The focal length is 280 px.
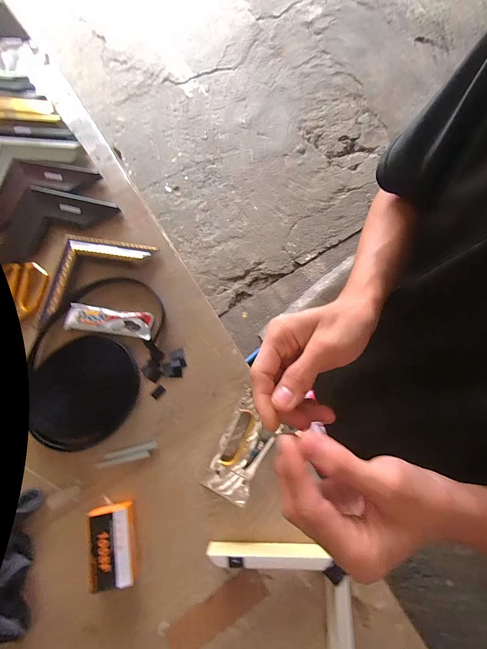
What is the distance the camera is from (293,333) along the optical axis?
0.685 feet

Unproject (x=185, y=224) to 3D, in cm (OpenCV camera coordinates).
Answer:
(-32.4, -55.8, 155.7)

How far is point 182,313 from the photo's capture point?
1.802 feet

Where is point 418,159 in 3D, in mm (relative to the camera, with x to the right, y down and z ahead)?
(160, -151, 255)

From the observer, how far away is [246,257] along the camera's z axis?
1490 mm

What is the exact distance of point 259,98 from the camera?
1.801 meters

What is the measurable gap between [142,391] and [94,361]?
0.102 meters

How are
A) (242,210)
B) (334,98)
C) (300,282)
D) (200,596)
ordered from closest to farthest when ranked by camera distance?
(200,596) → (300,282) → (242,210) → (334,98)

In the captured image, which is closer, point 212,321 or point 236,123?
point 212,321

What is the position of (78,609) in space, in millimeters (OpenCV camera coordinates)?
(-258, 446, 437)

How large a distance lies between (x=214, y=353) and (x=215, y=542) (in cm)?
30.7

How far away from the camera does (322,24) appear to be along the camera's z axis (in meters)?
1.967

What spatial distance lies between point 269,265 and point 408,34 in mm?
1963

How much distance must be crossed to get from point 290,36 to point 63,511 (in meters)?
2.832

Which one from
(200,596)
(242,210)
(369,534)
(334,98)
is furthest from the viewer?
(334,98)

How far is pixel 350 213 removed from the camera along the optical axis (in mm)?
1547

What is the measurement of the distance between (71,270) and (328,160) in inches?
63.91

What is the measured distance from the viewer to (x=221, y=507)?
473 millimetres

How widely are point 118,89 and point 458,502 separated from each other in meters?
2.550

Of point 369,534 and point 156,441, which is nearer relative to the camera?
point 369,534

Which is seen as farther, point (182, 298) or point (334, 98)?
point (334, 98)

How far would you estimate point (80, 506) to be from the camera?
471mm

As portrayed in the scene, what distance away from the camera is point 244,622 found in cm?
42.8
